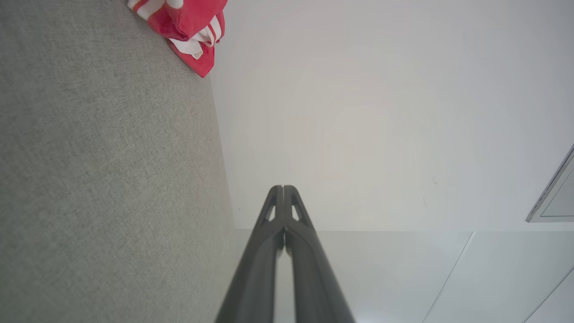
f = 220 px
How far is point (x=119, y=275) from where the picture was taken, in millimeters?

~166 millimeters

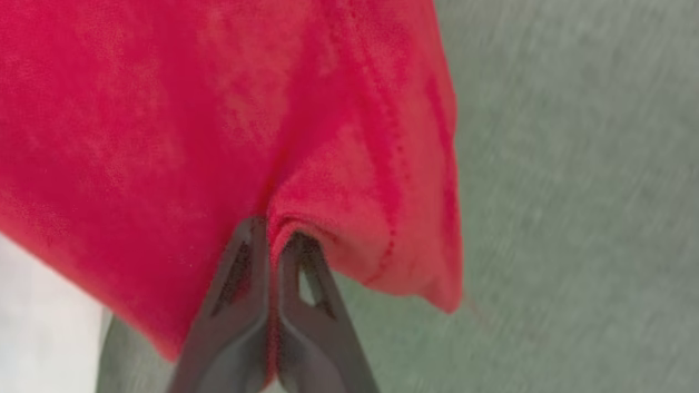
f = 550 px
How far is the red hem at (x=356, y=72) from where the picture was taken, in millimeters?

~115 millimeters

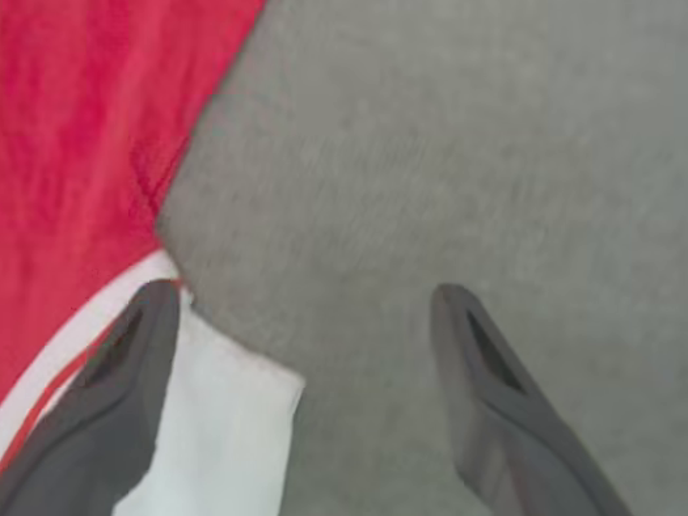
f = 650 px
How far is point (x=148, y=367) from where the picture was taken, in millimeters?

~90 millimeters

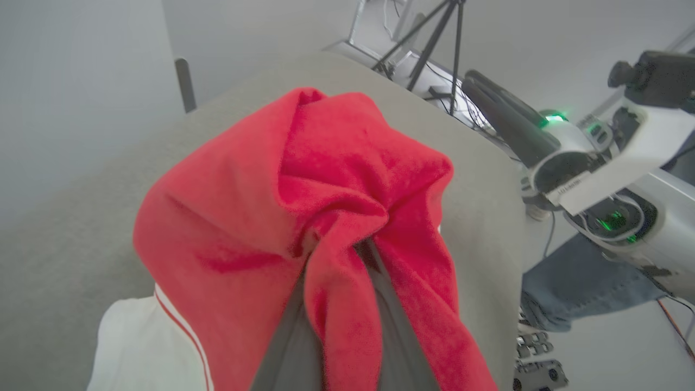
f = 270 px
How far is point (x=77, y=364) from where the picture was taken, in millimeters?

~176 millimeters

